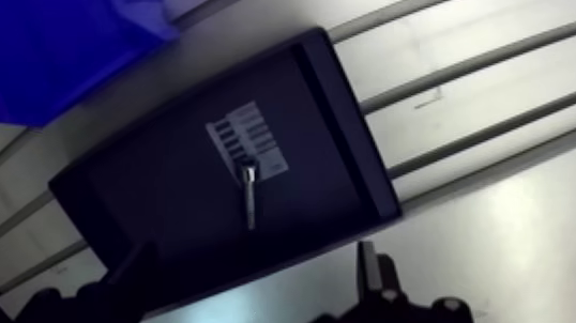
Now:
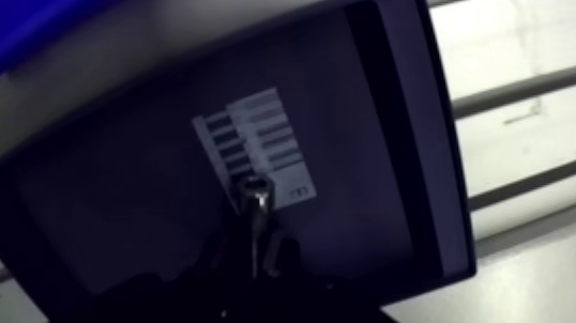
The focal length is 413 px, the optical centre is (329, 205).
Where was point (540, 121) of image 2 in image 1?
[442, 104]
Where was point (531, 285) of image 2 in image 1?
[465, 229]
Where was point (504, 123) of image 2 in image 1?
[415, 108]
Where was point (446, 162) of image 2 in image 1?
[363, 136]
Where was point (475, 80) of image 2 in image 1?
[390, 80]
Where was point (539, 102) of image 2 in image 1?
[438, 90]
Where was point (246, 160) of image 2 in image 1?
[241, 149]
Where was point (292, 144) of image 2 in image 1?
[269, 136]
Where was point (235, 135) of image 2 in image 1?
[233, 133]
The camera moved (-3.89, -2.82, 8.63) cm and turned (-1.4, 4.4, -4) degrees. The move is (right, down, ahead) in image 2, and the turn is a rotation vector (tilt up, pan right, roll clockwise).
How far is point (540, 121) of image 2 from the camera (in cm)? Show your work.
Match in image 1: (442, 104)
Lens distortion: too large to triangulate
Estimated depth ≈ 17.0 cm
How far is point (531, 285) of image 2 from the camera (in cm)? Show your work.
Match in image 1: (465, 229)
Lens distortion: too large to triangulate
Estimated depth ≈ 20.9 cm
